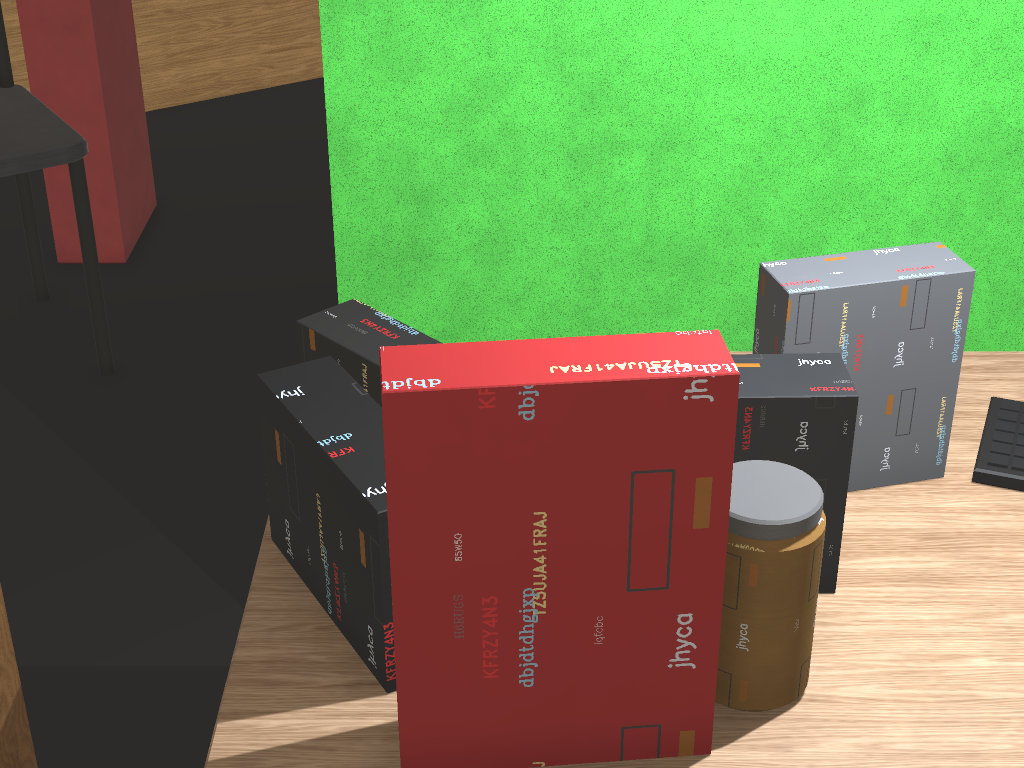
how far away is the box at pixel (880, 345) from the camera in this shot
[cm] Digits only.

120.2

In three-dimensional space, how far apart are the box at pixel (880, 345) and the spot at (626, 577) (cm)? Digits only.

38.2

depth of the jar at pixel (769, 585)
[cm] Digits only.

97.6

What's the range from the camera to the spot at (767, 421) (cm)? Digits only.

107.2

